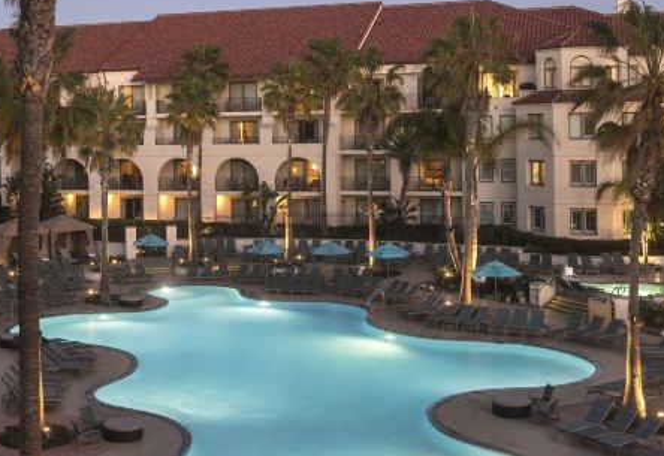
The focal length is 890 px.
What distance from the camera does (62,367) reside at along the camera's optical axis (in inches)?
862

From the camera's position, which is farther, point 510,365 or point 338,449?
point 510,365

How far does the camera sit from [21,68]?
26.0ft

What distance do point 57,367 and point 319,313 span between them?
1256 cm

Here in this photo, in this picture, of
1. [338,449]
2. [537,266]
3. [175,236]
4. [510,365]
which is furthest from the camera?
[175,236]

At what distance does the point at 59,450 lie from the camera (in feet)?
53.8

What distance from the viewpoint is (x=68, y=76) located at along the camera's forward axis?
112ft

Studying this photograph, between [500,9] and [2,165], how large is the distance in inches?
1193

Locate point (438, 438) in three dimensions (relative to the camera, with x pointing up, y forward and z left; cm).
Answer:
(-428, 1859, -212)

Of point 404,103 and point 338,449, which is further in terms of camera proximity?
point 404,103

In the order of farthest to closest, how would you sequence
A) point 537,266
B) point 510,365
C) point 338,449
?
point 537,266
point 510,365
point 338,449

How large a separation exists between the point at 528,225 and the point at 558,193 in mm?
2416

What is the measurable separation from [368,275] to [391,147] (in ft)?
33.1

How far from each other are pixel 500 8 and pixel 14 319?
33.7 m

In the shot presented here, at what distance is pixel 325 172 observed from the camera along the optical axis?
145ft

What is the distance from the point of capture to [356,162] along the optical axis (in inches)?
1942

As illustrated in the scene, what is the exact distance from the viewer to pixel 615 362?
24322 mm

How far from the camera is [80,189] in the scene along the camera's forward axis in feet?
166

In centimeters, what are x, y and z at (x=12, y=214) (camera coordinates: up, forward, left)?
(73, 4638, 1732)

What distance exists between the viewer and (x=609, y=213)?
4144 centimetres

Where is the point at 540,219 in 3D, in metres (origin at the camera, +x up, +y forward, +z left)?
(0.46, 43.74, -9.76)

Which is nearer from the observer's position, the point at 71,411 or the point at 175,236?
the point at 71,411

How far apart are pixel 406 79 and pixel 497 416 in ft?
99.5
